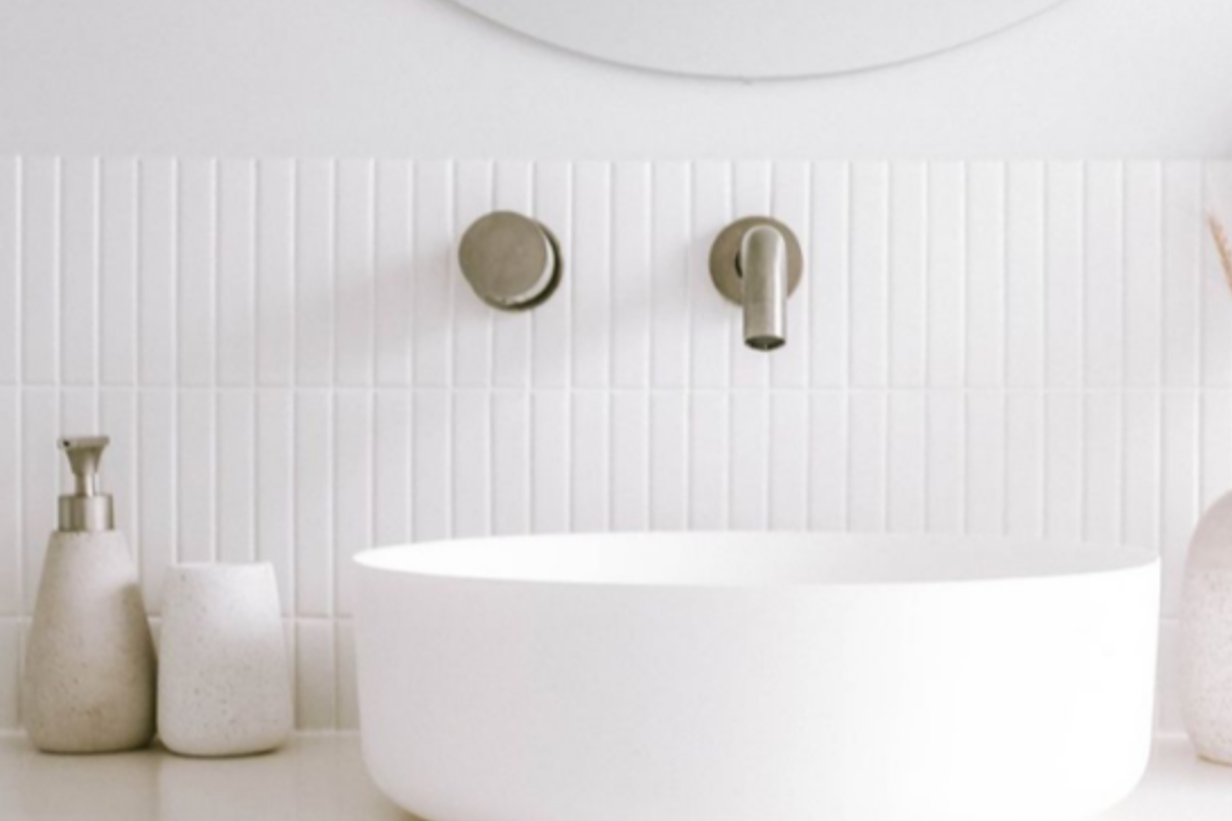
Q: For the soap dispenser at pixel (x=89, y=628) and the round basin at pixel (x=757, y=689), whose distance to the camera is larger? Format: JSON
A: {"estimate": "soap dispenser"}
